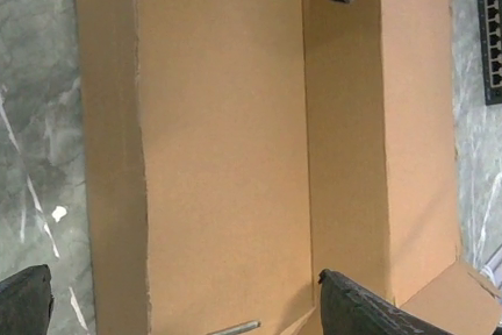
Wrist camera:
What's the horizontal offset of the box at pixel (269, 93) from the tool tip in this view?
4.8 centimeters right.
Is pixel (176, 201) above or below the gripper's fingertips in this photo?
Above.
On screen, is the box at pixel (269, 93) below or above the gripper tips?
Above.
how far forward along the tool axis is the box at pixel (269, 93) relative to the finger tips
20.0 centimeters.
